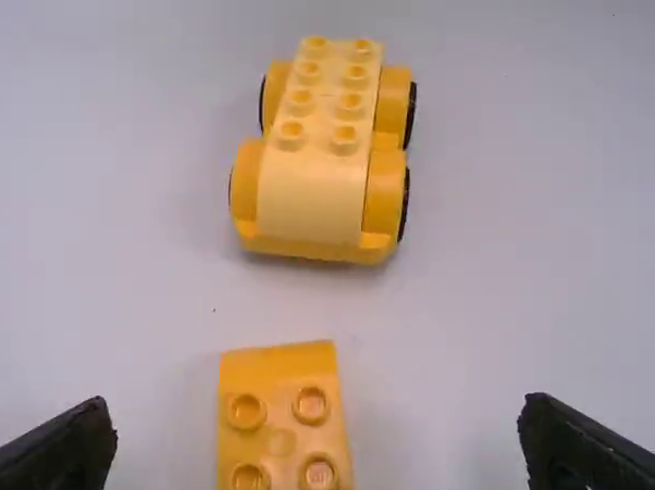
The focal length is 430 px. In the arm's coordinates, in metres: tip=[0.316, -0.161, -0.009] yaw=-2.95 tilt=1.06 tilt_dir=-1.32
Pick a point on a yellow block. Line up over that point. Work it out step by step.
Yellow block: at (283, 455)
Spot straight below the gripper: (322, 429)
Error right in the picture: about -0.009 m
Error up in the picture: about -0.006 m
Picture right, in the arm's axes = (cos(yaw), sin(yaw)) = (cos(-2.95), sin(-2.95)) = (-0.982, -0.190)
Picture up, in the arm's axes = (-sin(yaw), cos(yaw)) = (0.190, -0.982)
Move = error right * picture right + error up * picture up = -0.009 * (-0.982, -0.190) + (-0.006) * (0.190, -0.982) = (0.008, 0.008) m
New position = tip + move = (0.316, -0.161) + (0.008, 0.008) = (0.324, -0.153) m
Length of the move = sqrt(0.008^2 + 0.008^2) = 0.011 m
Lined up before moving (within 0.02 m)? 0.011 < 0.02, so yes
